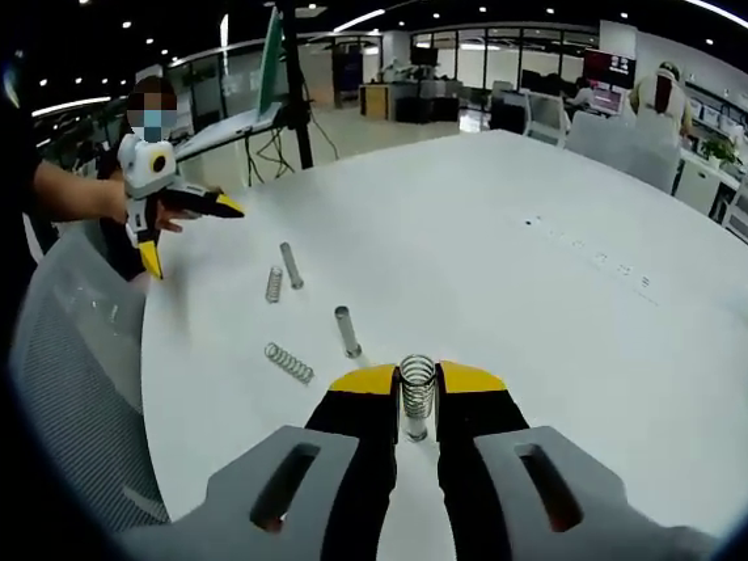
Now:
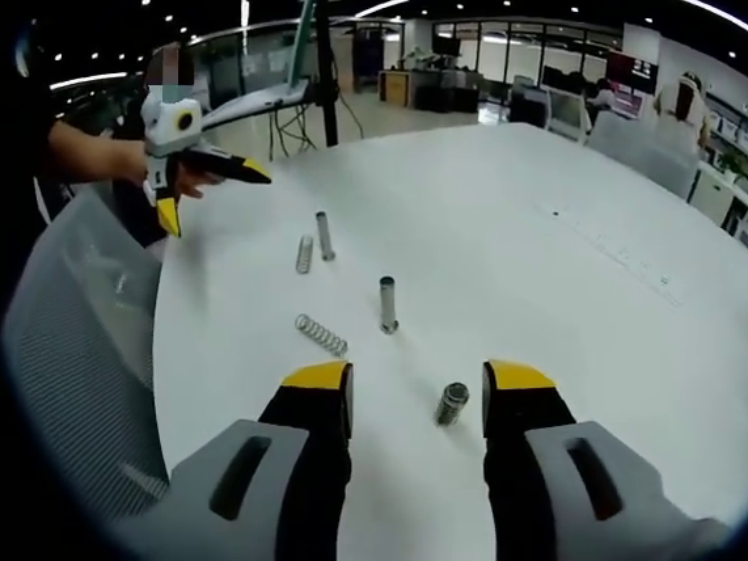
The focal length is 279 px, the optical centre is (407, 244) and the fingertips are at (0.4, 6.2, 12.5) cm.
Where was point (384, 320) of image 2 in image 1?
[347, 346]
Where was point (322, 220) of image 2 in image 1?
[287, 251]
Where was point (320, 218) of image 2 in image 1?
[284, 248]
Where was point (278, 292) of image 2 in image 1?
[251, 322]
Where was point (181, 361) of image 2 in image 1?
[169, 388]
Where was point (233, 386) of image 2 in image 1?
[215, 411]
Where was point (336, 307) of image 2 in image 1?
[303, 334]
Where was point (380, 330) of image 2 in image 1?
[345, 356]
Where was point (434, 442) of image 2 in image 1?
[407, 453]
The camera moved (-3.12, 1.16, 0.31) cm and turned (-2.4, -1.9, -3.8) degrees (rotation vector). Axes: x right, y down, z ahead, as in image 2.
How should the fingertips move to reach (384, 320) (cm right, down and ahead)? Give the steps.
Same point in image 1: (347, 346)
Lens distortion: too large to triangulate
Depth ≈ 23.4 cm
Right of the camera = (x - centre x) × depth / focal length = (384 - 407) × 23.4 / 279 = -1.9 cm
Down from the camera = (y - centre y) × depth / focal length = (320 - 244) × 23.4 / 279 = 6.4 cm
From the fingertips = (right, down, depth) - fingertips = (-1.9, 6.4, 23.4) - (0.4, 6.2, 12.5) = (-2.3, 0.2, 10.9) cm
Is that point where the fingertips would close? no
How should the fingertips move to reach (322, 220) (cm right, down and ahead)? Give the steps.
Same point in image 1: (287, 251)
Lens distortion: too large to triangulate
Depth ≈ 28.1 cm
Right of the camera ≈ -8.8 cm
Down from the camera ≈ -2.5 cm
From the fingertips = (right, down, depth) - fingertips = (-8.8, -2.5, 28.1) - (0.4, 6.2, 12.5) = (-9.2, -8.7, 15.6) cm
Is that point where the fingertips would close? no
